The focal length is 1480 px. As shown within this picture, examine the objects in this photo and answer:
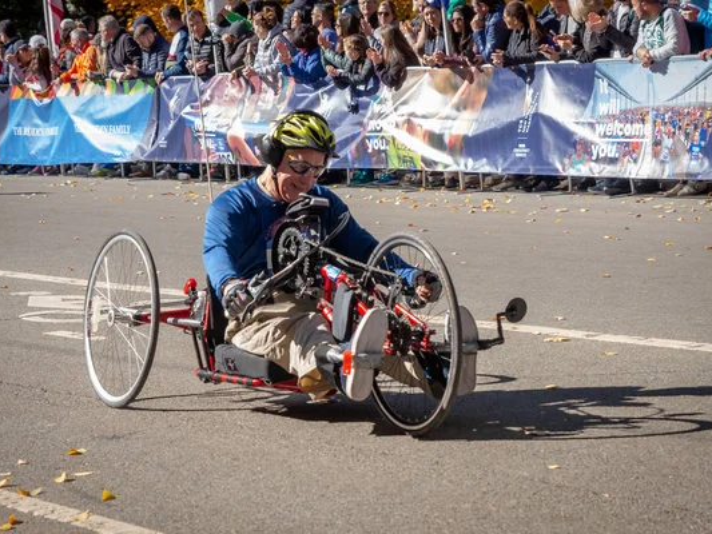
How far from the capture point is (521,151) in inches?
665

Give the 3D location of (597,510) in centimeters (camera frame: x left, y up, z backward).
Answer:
(-80, -81, -491)

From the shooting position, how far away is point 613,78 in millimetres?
15715

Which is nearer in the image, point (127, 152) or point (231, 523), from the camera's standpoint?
point (231, 523)

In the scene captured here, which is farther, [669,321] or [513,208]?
[513,208]

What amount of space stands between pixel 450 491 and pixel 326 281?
1377 mm

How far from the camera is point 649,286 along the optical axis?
1025 cm

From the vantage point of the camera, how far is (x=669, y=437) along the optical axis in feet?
19.4

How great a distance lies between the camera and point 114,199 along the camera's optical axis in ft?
63.9

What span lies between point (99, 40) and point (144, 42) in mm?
1967

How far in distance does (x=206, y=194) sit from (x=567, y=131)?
5347mm

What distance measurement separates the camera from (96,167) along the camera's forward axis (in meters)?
24.0

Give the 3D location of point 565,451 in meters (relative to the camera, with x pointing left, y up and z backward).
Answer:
(-0.81, -0.71, -5.72)

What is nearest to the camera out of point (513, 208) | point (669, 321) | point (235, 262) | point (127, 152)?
point (235, 262)

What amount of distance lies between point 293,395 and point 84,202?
1266 centimetres

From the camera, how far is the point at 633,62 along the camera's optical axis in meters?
15.5

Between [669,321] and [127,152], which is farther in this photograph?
[127,152]

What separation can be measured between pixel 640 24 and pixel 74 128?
11.1m

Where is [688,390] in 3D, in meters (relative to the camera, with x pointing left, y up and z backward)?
(-1.52, -0.56, -6.75)

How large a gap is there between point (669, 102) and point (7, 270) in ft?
22.9

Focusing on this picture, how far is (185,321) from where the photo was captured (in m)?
6.84

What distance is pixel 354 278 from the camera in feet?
20.3

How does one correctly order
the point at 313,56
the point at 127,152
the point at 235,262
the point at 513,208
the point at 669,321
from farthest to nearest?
the point at 127,152 > the point at 313,56 > the point at 513,208 > the point at 669,321 > the point at 235,262
